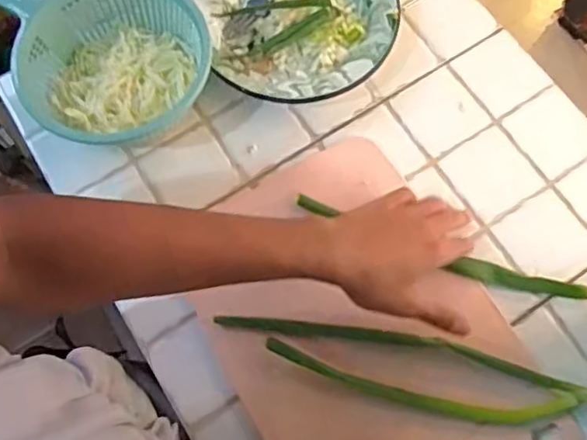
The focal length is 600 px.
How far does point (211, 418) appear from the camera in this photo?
0.535m

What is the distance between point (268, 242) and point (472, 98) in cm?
31.6

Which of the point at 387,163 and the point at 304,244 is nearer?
the point at 304,244

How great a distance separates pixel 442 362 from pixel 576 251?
176 millimetres

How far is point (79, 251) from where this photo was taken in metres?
0.386

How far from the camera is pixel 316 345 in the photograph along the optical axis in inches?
21.09

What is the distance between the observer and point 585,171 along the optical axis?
60.3 centimetres

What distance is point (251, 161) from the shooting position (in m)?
0.605

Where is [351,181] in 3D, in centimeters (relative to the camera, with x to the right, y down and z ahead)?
(5.7, -3.9, 59.3)

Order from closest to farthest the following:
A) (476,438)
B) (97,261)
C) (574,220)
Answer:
(97,261) → (476,438) → (574,220)

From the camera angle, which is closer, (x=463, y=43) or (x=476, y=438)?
(x=476, y=438)

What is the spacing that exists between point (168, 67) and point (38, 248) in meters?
0.273

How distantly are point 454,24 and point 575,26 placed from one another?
1220 millimetres

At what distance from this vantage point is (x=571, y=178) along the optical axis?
1.973ft

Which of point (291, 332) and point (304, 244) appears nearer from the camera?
point (304, 244)

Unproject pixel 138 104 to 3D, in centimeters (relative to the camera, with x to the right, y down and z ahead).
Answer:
(-14.8, -11.1, 56.4)

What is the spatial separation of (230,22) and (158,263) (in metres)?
0.331

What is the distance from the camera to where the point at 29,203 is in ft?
1.232

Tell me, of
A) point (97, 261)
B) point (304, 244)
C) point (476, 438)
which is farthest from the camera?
point (476, 438)

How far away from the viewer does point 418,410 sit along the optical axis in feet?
1.744

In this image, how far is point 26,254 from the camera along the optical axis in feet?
1.210

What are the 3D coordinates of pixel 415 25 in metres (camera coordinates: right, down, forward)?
(0.135, -0.218, 0.653)

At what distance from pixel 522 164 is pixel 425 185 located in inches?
4.15
